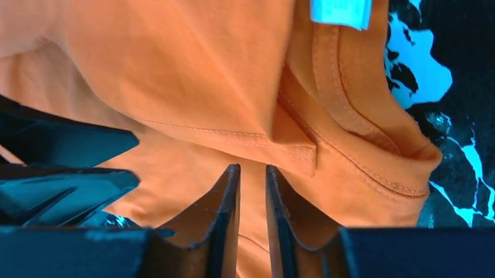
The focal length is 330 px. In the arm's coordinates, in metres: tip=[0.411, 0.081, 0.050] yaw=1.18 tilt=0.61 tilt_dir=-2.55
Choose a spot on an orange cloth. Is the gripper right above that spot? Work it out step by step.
Orange cloth: pixel (170, 34)
Where the gripper would land: (274, 146)
Gap right in the image ≈ -0.067 m
Gap up in the image ≈ 0.047 m
Image right, in the arm's axes = (cos(yaw), sin(yaw)) = (cos(1.18), sin(1.18)) = (0.381, 0.925)
Image up, in the arm's axes = (-sin(yaw), cos(yaw)) = (-0.925, 0.381)
Move = gap right * image right + gap up * image up = -0.067 * (0.381, 0.925) + 0.047 * (-0.925, 0.381) = (-0.069, -0.044) m
New position = tip + move = (0.411, 0.081) + (-0.069, -0.044) = (0.342, 0.037) m
Distance to move = sqrt((-0.069)^2 + (-0.044)^2) = 0.082 m
Lined up (within 0.02 m)? 0.082 >= 0.02, so no
